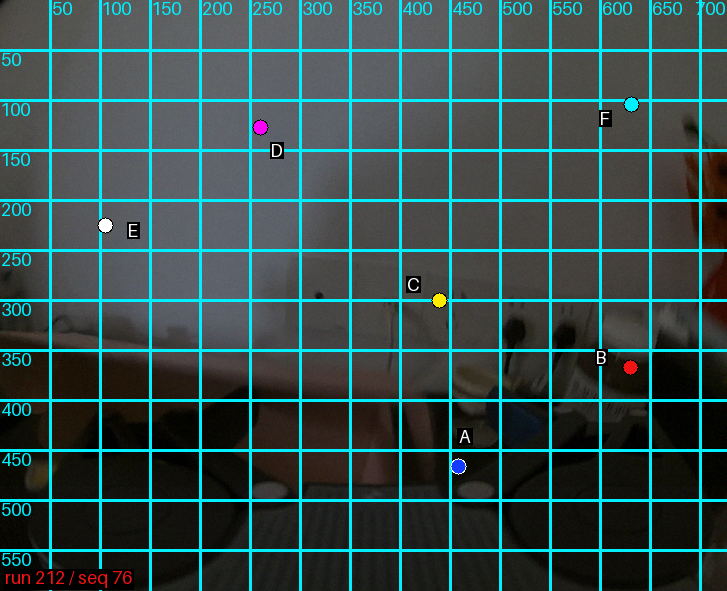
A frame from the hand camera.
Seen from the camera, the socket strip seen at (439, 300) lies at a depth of 16.8 in.
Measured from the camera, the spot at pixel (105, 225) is 15.9 in away.
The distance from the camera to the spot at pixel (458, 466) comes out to 12.1 in.
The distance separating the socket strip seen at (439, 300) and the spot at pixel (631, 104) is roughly 17.3 in.
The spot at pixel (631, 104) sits 14.0 in from the camera.
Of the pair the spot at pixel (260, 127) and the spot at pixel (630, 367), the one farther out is the spot at pixel (260, 127).
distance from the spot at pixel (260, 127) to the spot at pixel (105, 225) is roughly 10.7 in
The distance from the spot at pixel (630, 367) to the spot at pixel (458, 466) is 7.8 in.
